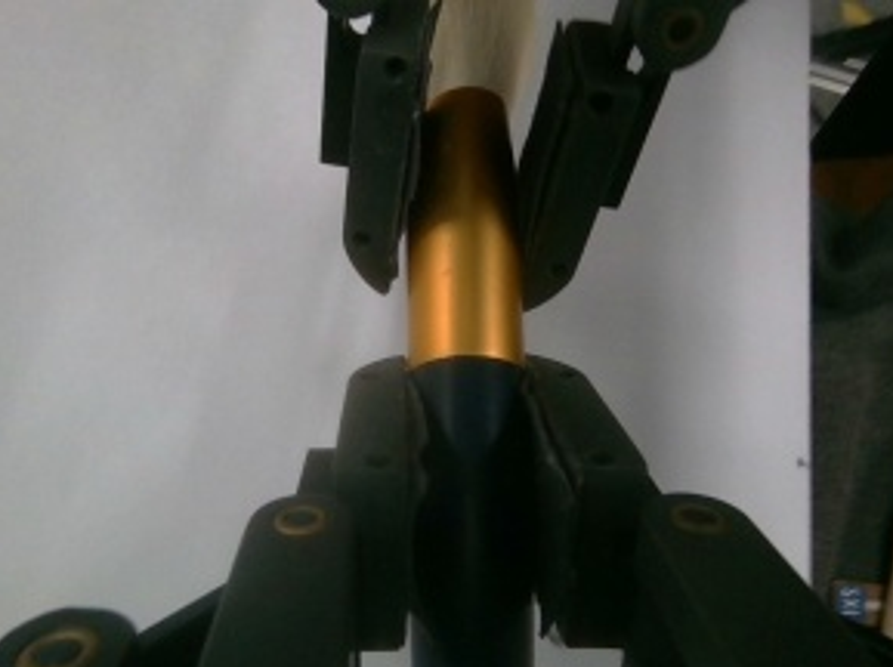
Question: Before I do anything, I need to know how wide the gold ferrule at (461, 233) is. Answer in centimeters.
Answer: 1.3 centimeters

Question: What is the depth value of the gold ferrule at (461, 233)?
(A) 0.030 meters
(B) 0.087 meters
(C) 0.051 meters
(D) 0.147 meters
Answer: B

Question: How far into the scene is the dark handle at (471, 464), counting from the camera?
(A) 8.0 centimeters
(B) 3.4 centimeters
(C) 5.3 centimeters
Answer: A

